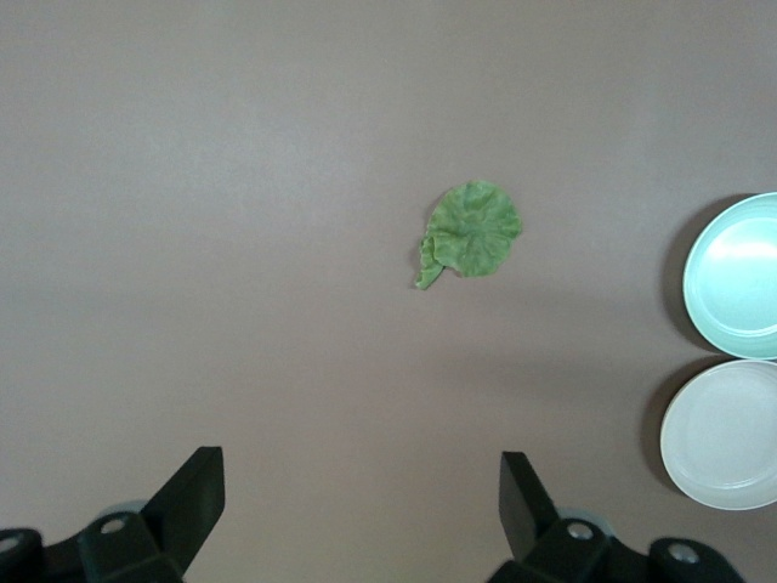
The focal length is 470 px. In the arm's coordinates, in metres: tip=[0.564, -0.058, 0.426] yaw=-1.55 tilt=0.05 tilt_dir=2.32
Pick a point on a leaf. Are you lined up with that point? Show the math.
Leaf: at (474, 230)
Spot straight below the gripper: (396, 304)
Error right in the picture ~ 0.096 m
Error up in the picture ~ 0.092 m
Picture right, in the arm's axes = (cos(yaw), sin(yaw)) = (cos(-1.55), sin(-1.55)) = (0.021, -1.000)
Picture up, in the arm's axes = (-sin(yaw), cos(yaw)) = (1.000, 0.021)
Move = error right * picture right + error up * picture up = 0.096 * (0.021, -1.000) + 0.092 * (1.000, 0.021) = (0.094, -0.094) m
New position = tip + move = (0.564, -0.058) + (0.094, -0.094) = (0.658, -0.152) m
Distance to move = sqrt(0.094**2 + (-0.094)**2) = 0.133 m
Lined up (within 0.02 m)? 0.133 >= 0.02, so no
